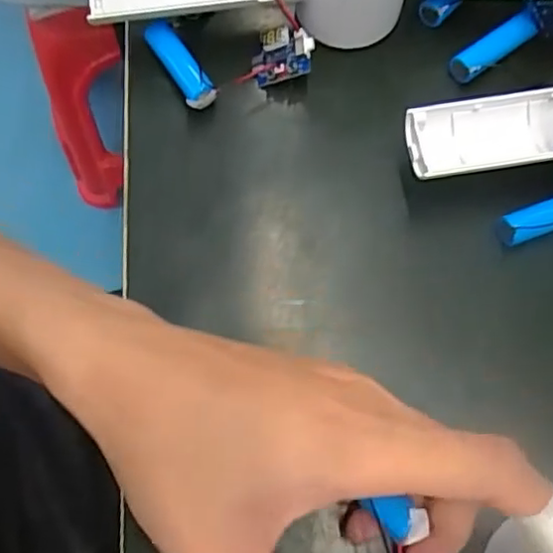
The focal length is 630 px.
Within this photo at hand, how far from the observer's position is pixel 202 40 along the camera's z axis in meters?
0.35

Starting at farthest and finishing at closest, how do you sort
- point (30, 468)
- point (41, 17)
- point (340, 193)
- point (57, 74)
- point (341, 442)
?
1. point (57, 74)
2. point (41, 17)
3. point (30, 468)
4. point (340, 193)
5. point (341, 442)

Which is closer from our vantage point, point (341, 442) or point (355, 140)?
point (341, 442)

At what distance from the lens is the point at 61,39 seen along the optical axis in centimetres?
84.1

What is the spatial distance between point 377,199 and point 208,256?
0.284 feet

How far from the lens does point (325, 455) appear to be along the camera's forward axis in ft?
0.58

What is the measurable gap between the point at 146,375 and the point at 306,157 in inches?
6.14

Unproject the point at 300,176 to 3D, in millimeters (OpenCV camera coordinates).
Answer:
(11, -48, 306)

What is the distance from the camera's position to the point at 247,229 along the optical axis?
304 mm

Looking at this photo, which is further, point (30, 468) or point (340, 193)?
point (30, 468)

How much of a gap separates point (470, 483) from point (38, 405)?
33.4cm

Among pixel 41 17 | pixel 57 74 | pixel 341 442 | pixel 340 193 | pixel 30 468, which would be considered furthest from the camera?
pixel 57 74

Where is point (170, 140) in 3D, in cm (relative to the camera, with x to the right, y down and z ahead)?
(-5.3, -6.7, 31.2)

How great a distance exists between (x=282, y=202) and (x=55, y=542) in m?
0.26

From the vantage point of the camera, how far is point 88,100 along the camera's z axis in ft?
3.11

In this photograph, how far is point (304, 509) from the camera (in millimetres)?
179

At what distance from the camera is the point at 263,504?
0.583 feet

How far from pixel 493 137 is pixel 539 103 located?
2.4 centimetres

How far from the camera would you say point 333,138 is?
1.012 ft

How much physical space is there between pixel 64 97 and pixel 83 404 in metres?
0.86

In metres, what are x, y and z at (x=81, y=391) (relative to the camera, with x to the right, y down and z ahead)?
(-0.061, 0.036, 0.194)

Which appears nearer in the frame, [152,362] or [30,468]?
[152,362]

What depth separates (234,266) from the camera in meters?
0.31
